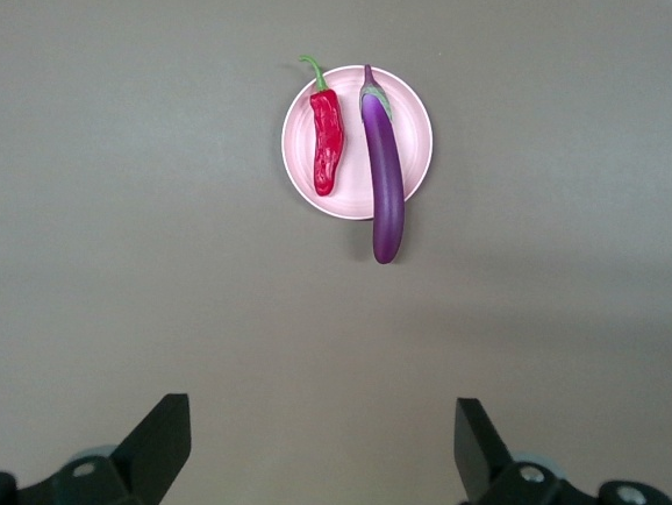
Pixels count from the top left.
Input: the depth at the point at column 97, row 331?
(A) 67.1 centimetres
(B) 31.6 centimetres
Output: (A)
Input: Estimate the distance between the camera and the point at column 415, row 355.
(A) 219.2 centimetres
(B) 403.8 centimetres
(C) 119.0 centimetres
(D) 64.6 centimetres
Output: (D)
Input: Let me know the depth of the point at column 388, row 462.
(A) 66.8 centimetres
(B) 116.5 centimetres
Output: (A)
